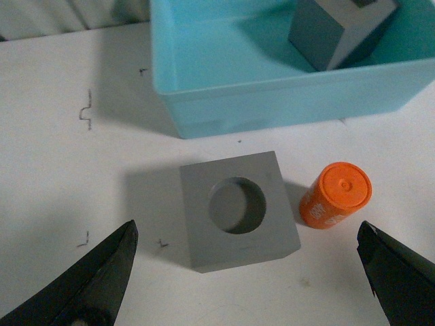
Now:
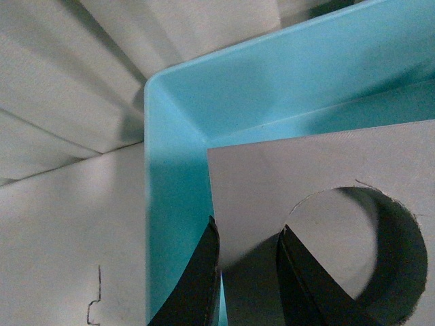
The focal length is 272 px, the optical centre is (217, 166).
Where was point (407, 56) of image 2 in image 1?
out of view
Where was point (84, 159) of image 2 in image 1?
[73, 31]
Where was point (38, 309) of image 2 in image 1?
[36, 114]
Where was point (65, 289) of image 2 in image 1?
[60, 103]
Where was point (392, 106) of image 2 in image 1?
[282, 18]
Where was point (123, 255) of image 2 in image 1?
[108, 83]
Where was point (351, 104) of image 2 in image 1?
[261, 14]
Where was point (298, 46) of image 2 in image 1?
out of view
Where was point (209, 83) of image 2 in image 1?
out of view
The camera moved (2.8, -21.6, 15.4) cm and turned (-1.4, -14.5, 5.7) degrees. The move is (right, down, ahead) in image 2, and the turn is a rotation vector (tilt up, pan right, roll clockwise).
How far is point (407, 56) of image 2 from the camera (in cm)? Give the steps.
Same point in image 1: out of view, so can't triangulate
Depth ≈ 21.2 cm
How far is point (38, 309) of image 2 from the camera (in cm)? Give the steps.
Same point in image 1: (36, 114)
Lens distortion: small
With the camera's turn undone = (36, 114) rotated by (1.4, 14.5, -5.7) degrees = (118, 127)
Shift in y = 127 - 309 = -182 px
Pixels from centre = 127 - 166 = -39 px
Depth = (focal length × move down - pixels from centre × move ahead) / shift = (272 × (-21.6) - (-39) × 15.4) / (-182) = (-5875.2 - (-600.6)) / (-182) = -5274.6 / (-182) = 29.0 cm
